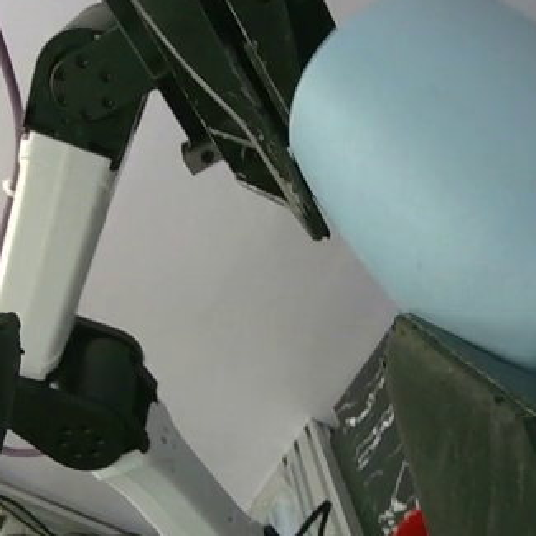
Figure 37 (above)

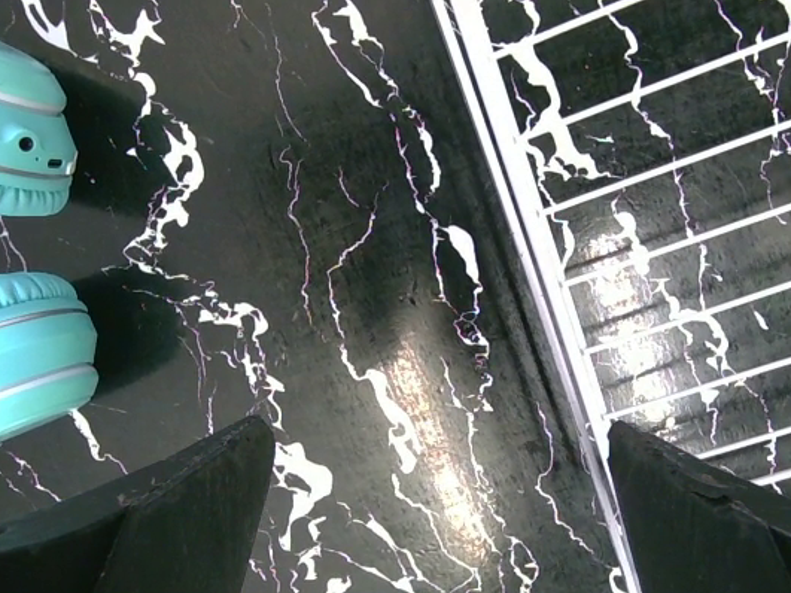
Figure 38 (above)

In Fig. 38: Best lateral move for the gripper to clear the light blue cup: right.
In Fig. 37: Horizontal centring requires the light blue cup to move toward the left.
